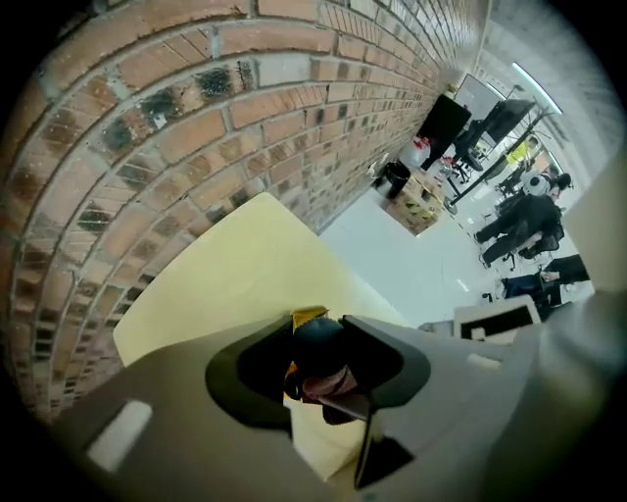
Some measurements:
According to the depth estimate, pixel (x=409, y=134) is 1.163 m from the camera.
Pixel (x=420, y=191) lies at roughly 1.125 m from the camera.
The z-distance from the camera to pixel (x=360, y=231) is 1.227 m.
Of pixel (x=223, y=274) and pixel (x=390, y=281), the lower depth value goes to pixel (x=223, y=274).
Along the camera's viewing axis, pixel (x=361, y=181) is 1.044 m out.
